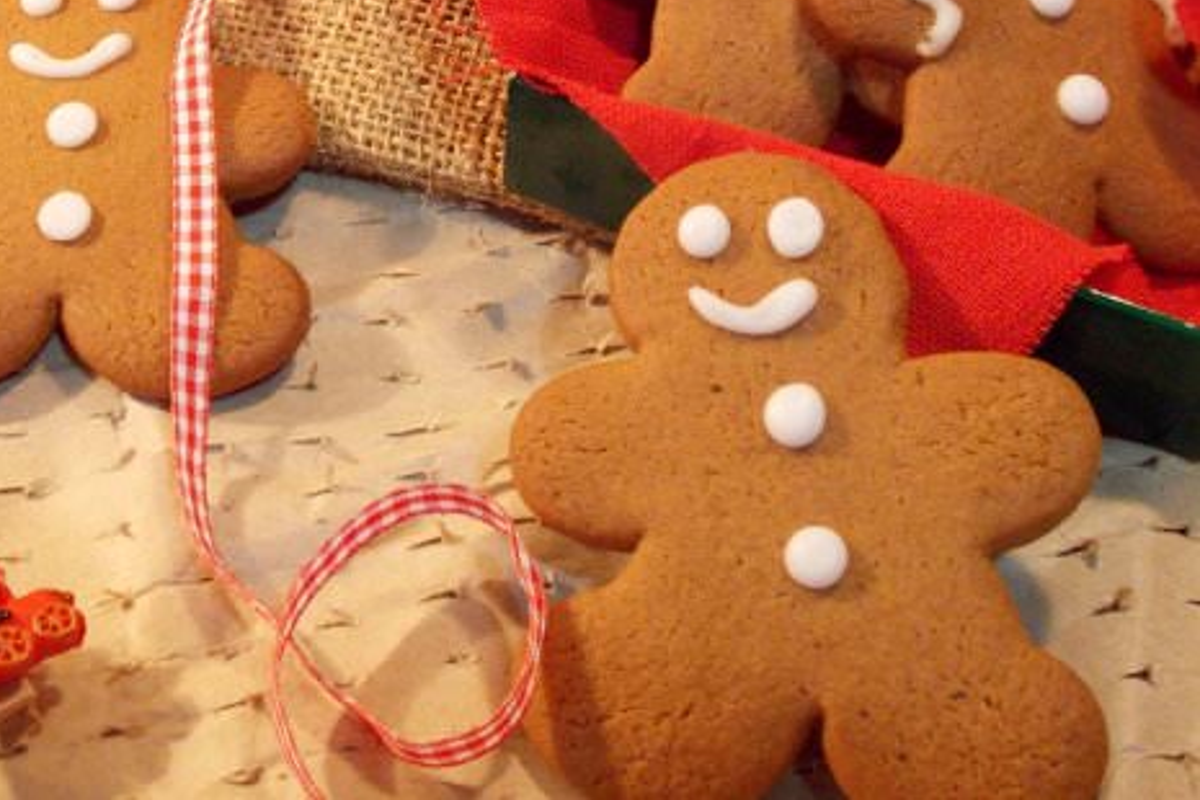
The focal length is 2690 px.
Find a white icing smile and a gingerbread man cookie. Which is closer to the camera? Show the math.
White icing smile: at (760, 310), depth ≈ 39.2 cm
Gingerbread man cookie: at (58, 197), depth ≈ 43.3 cm
Compare the depths: 39.2 < 43.3
Answer: white icing smile
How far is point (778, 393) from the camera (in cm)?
38.7
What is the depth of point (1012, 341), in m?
0.409
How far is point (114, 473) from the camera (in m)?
0.426
